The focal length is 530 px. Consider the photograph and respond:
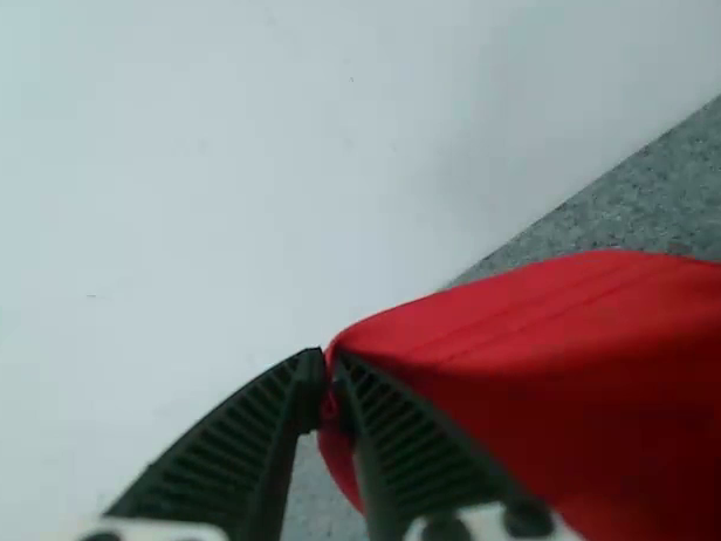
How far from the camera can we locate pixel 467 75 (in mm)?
362

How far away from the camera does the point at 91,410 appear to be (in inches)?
16.98

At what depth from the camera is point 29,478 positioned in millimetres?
454

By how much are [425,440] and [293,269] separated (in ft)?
1.042

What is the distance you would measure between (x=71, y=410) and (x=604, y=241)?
16.77 inches

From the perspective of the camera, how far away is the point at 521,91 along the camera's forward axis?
37.6 cm

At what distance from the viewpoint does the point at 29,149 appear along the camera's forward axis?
319 mm

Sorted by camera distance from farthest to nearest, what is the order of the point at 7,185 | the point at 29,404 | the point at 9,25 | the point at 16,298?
1. the point at 29,404
2. the point at 16,298
3. the point at 7,185
4. the point at 9,25

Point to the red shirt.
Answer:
(544, 375)

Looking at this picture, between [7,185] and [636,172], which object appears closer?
[7,185]

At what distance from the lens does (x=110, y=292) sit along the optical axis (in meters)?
0.380

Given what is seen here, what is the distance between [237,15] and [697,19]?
1.056 feet

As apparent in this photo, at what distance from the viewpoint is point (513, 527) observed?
75 mm

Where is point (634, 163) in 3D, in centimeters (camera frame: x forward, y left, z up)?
(39.0, -20.1, 7.8)

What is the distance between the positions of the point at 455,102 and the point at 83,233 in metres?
0.269

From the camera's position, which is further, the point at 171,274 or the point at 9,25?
the point at 171,274

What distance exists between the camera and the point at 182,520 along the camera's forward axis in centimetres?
7.9

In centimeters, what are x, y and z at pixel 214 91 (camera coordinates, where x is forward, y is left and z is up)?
(32.9, 9.1, 11.1)
